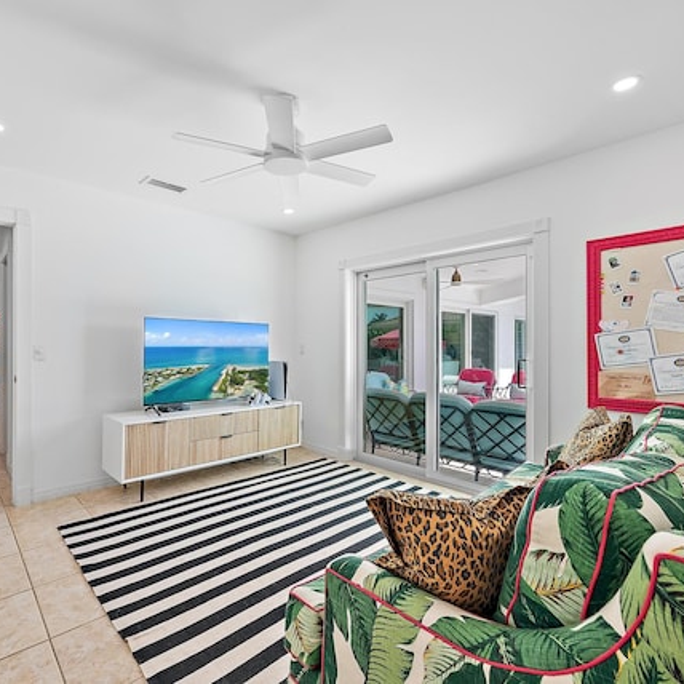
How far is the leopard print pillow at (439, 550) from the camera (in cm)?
97.1
